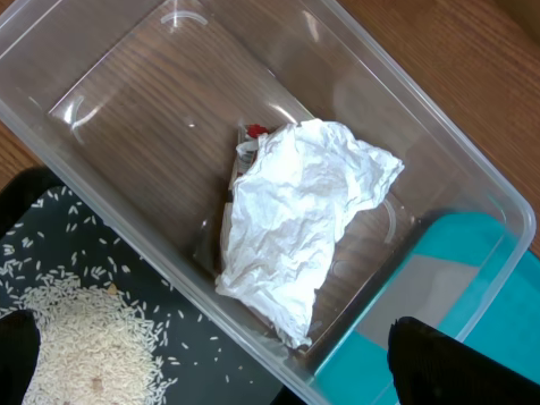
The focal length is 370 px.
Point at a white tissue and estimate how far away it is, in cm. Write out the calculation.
Position in the image: (321, 176)
Endpoints: (232, 191), (335, 245)
Apparent size = √((335 - 232)² + (245 - 191)²) = 116 px
Actual size ≈ 8.0 cm
Depth = focal length × actual size / apparent size = 370 × 8.0 / 116 = 25.5 cm
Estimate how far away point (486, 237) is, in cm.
32.7
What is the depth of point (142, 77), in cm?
30.1
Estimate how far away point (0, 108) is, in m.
0.194
